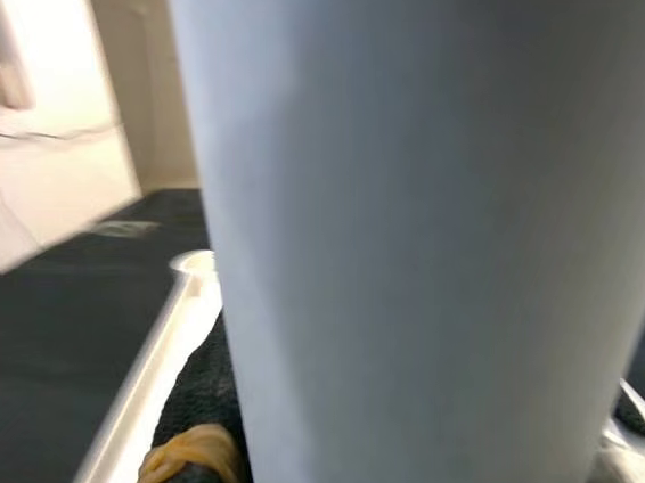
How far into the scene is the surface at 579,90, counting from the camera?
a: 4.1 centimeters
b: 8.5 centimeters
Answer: a: 4.1 centimeters
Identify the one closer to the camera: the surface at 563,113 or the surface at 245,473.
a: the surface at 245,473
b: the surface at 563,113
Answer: b: the surface at 563,113
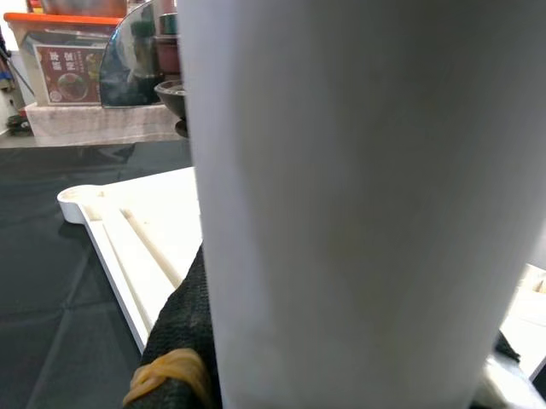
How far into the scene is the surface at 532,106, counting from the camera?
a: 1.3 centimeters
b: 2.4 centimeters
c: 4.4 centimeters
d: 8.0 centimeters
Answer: c: 4.4 centimeters
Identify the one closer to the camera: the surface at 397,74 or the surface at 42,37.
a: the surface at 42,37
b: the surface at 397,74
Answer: b: the surface at 397,74
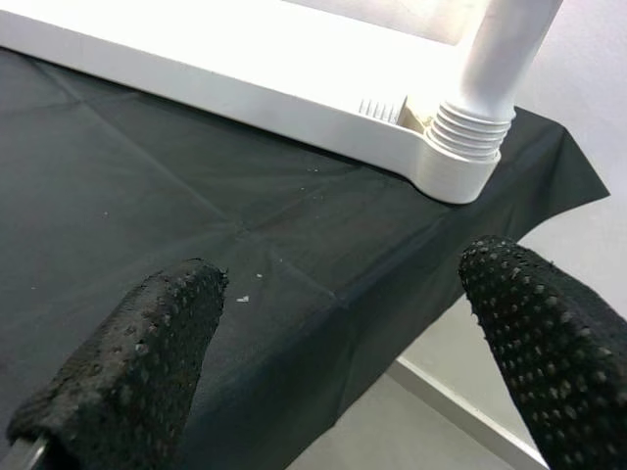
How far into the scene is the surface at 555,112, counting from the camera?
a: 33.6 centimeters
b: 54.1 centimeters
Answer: b: 54.1 centimeters
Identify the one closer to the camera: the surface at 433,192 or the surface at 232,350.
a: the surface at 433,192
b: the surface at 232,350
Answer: b: the surface at 232,350
